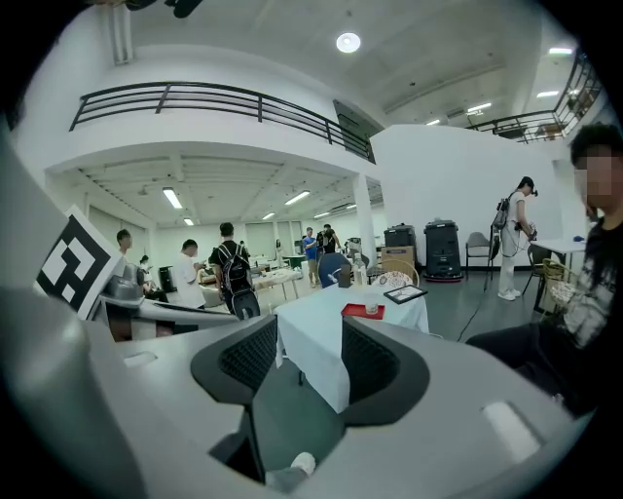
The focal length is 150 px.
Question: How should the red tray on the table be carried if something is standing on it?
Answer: Keep it level

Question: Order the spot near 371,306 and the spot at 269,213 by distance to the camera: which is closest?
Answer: The spot near 371,306

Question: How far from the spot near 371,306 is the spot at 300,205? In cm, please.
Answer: Around 544 centimetres

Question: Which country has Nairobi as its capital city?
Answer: Nairobi is the capital of Kenya.

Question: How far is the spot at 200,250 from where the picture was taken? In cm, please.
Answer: Around 511 centimetres

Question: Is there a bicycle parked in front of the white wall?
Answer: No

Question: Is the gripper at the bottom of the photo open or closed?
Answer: It is open

